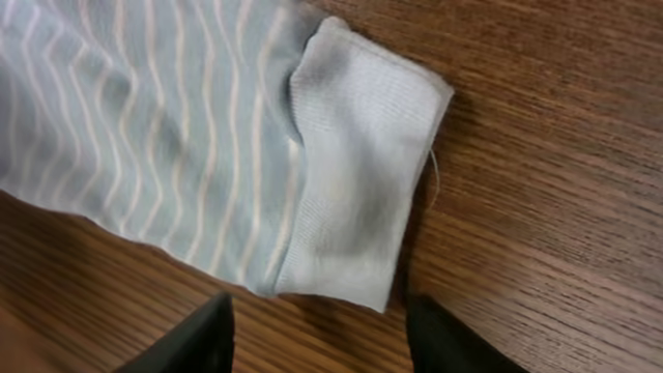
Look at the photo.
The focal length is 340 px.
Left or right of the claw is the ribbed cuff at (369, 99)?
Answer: right
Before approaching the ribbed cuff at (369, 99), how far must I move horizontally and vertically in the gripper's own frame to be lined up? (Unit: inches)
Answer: right: 0.4 and up: 2.2
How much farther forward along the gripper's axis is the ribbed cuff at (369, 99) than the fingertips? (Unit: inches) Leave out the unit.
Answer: 0.4
